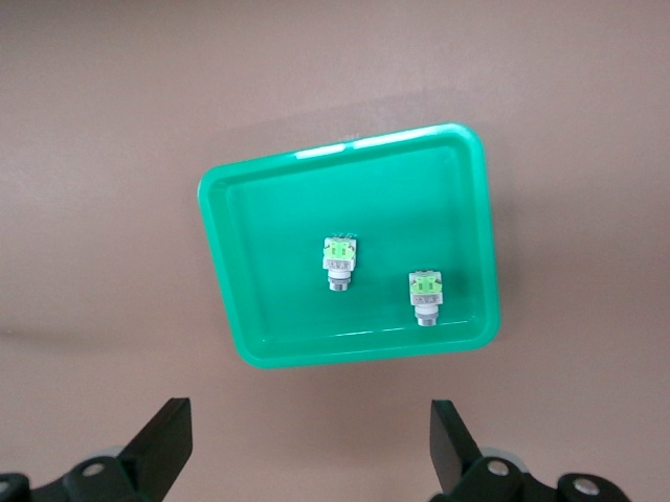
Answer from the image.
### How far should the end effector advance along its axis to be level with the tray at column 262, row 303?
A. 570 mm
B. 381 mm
B. 381 mm

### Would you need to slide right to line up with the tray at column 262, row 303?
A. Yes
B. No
B. No

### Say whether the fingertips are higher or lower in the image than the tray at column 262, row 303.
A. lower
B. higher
A. lower

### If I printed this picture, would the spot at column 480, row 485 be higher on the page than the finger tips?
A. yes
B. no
B. no

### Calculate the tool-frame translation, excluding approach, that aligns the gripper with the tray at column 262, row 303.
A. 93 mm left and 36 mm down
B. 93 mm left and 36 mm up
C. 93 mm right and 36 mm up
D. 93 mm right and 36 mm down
A. 93 mm left and 36 mm down

